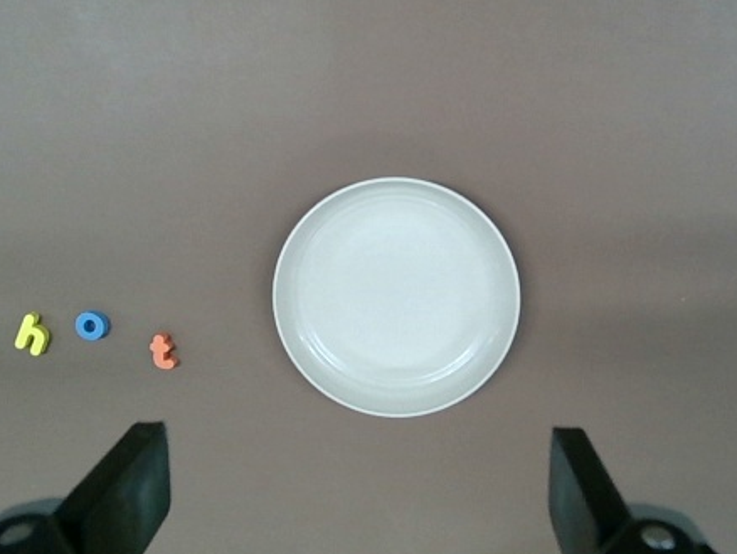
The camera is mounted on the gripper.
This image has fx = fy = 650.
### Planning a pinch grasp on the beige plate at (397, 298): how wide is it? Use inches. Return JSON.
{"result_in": 8}

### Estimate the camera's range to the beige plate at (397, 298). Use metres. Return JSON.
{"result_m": 0.54}

